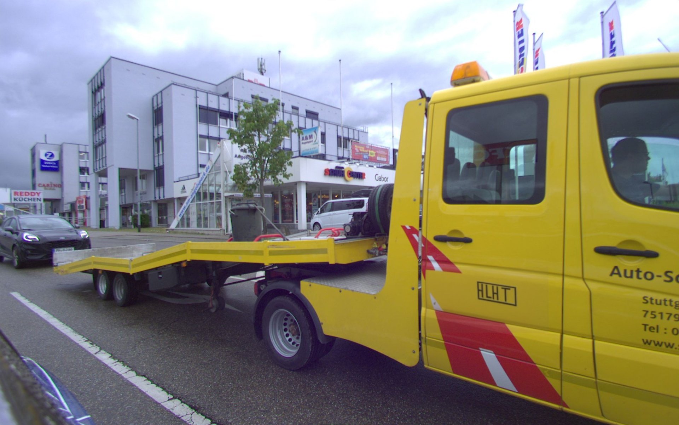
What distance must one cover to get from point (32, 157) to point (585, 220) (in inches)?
3936

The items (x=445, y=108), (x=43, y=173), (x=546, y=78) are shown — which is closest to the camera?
(x=546, y=78)

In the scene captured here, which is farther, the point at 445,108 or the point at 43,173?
the point at 43,173

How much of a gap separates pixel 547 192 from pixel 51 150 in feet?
304

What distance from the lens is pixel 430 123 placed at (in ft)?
8.09

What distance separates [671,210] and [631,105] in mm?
567

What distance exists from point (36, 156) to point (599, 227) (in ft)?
310

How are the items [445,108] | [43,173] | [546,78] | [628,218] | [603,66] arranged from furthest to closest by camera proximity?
1. [43,173]
2. [445,108]
3. [546,78]
4. [603,66]
5. [628,218]

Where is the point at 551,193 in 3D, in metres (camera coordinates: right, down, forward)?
(1.21, -0.10, 1.96)

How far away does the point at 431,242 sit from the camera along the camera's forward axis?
2.43 m

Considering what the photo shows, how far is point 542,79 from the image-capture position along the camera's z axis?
2.06m

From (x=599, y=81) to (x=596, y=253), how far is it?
889 mm

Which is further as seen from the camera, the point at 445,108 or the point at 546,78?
the point at 445,108

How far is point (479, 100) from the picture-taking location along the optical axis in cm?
226

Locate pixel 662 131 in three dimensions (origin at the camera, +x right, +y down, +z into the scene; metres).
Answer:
(1.52, -0.36, 1.64)

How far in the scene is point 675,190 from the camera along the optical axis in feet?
5.31

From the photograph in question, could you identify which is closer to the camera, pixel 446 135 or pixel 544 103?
pixel 544 103

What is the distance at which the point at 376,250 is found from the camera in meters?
3.57

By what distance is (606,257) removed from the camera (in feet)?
5.86

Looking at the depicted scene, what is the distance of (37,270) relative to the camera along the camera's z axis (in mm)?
9986

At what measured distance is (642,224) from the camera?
1719 mm

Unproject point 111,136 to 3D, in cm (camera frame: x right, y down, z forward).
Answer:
(-2239, -733, 3554)

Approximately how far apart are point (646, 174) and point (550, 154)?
1.39 feet
